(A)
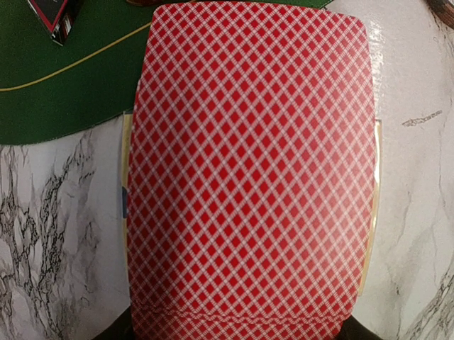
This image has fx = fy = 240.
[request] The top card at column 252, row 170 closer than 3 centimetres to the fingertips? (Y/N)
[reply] N
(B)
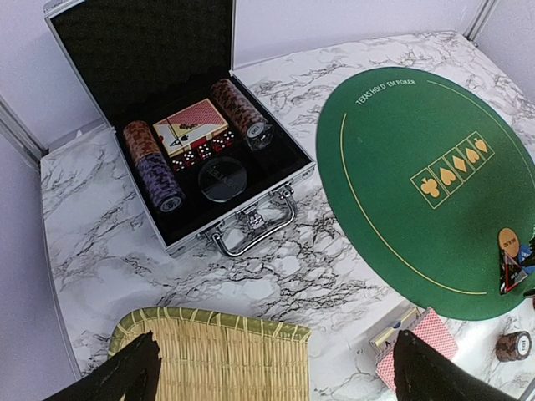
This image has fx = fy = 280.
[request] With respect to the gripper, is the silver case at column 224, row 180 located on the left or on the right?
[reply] left
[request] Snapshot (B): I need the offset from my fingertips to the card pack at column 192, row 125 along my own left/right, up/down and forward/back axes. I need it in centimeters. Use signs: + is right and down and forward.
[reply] -11.1, -3.5, +31.3
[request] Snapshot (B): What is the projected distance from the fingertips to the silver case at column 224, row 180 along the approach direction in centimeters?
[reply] 26.5
